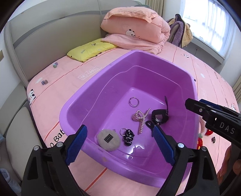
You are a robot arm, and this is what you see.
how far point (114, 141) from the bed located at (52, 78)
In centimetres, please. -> 53.7 cm
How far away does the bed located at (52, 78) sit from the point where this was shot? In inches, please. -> 18.3 in
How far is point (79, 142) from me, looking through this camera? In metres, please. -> 0.085 m
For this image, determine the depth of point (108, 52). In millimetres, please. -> 693 mm
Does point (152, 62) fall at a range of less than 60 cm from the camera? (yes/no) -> yes
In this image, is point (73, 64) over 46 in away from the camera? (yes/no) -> no
